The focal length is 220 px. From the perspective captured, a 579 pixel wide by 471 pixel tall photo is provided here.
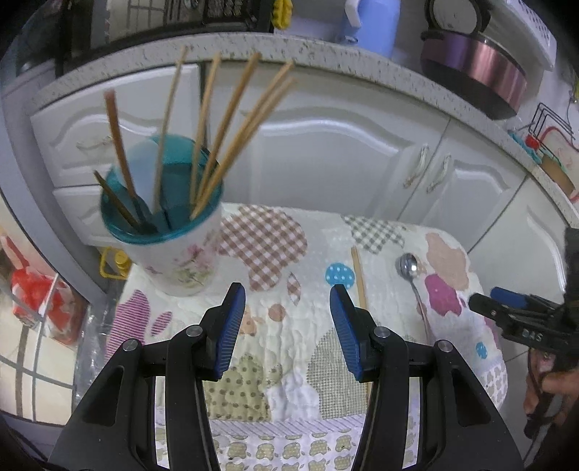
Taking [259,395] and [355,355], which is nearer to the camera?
[355,355]

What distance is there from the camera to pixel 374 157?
0.38 meters

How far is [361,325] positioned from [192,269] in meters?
0.17

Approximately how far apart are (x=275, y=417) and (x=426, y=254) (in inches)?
13.37

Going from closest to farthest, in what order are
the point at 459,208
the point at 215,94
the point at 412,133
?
the point at 215,94 → the point at 412,133 → the point at 459,208

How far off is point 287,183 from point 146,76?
1.065 feet

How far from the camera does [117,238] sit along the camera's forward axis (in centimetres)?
13.9

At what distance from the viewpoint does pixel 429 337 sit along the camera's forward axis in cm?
23.3

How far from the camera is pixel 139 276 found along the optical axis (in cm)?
23.8

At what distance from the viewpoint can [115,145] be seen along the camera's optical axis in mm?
146

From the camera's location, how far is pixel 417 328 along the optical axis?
0.796 ft

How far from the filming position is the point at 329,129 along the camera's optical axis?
337 mm

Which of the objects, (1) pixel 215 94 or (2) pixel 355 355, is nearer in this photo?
(2) pixel 355 355

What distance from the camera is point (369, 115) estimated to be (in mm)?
312

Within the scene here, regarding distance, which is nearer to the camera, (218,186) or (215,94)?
(218,186)

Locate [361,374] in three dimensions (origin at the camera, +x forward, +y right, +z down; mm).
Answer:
(64, 26, 48)

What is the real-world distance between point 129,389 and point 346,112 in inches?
15.52

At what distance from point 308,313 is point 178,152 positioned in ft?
0.75

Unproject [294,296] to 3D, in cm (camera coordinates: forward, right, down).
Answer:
(25.6, 1.0, 7.0)

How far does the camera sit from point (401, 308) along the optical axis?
0.857ft

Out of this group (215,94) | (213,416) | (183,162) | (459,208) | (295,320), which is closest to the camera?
(213,416)

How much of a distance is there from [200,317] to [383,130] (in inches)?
15.68

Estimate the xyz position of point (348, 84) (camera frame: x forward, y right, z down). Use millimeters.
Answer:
(272, 95, -231)
